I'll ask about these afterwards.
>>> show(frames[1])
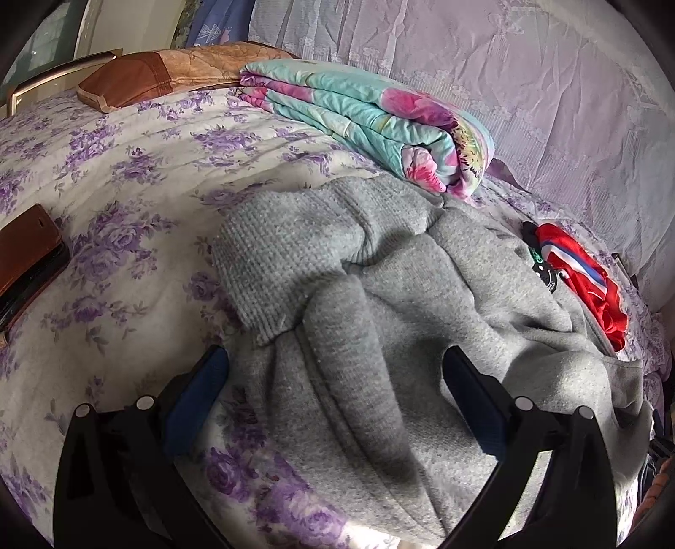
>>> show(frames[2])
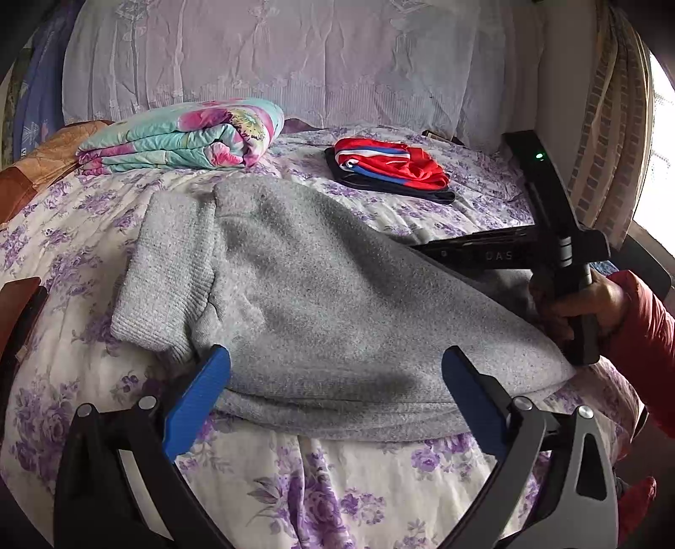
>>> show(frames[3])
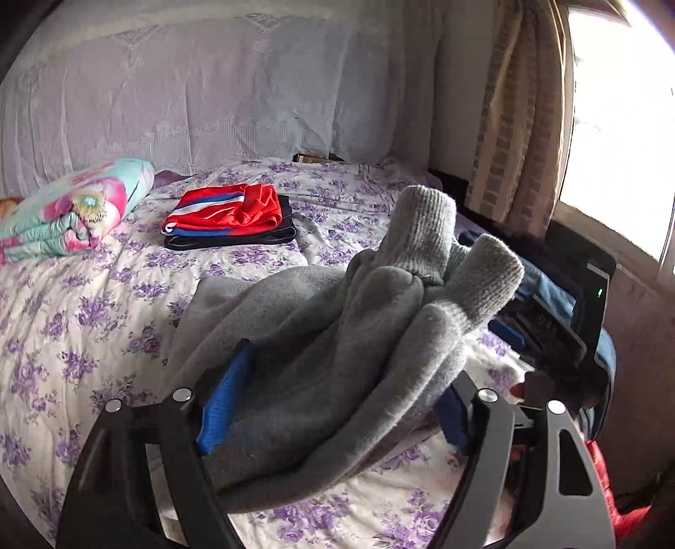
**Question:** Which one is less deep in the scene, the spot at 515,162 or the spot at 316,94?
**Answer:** The spot at 515,162

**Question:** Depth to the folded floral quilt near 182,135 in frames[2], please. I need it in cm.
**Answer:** About 35.5 cm

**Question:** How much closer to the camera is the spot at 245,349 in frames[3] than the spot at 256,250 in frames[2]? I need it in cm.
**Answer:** 4.3 cm

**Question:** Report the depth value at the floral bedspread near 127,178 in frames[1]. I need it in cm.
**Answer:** About 14.2 cm

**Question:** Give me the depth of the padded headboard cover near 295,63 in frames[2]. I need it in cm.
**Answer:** About 59.1 cm

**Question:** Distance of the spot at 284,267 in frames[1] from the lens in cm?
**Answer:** About 7.3 cm

